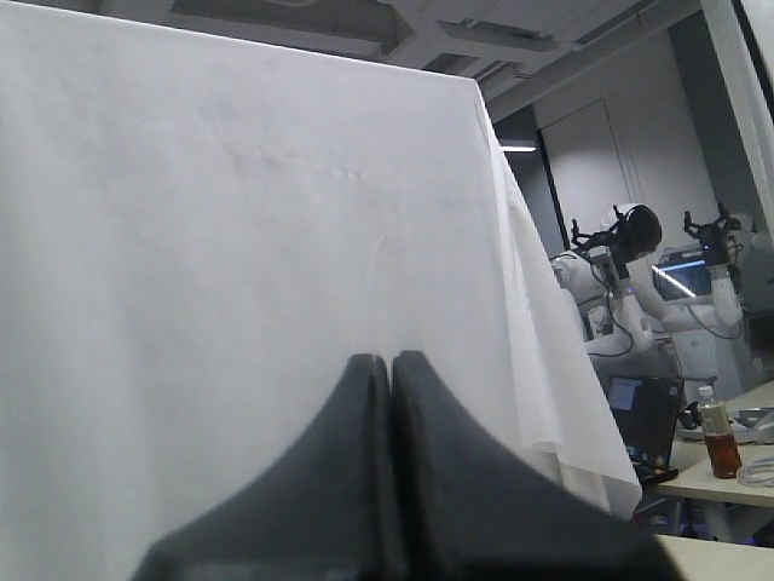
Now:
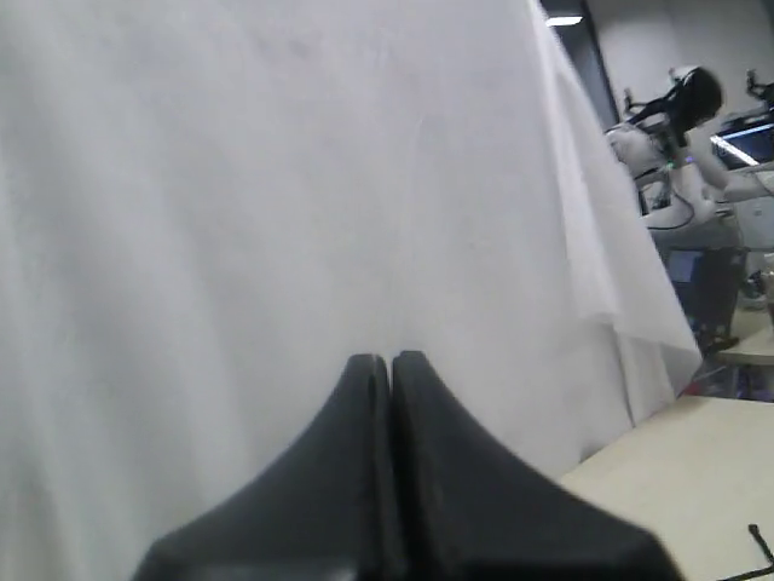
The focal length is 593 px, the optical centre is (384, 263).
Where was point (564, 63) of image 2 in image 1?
[516, 197]
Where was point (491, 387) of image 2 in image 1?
hidden
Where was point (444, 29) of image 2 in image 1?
[409, 158]
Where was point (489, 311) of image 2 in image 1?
hidden
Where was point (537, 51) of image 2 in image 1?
[493, 184]
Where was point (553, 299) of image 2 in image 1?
[498, 423]
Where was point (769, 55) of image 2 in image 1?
[705, 196]
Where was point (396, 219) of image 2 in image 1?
[349, 333]
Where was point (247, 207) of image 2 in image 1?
[200, 313]
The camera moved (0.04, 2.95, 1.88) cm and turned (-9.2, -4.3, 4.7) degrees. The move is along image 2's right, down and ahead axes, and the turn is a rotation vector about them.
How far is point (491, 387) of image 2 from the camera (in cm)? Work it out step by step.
In image 1: hidden, so can't triangulate
Depth ≈ 102.0 cm
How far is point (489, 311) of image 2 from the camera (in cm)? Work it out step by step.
In image 1: hidden, so can't triangulate
Depth ≈ 104.9 cm
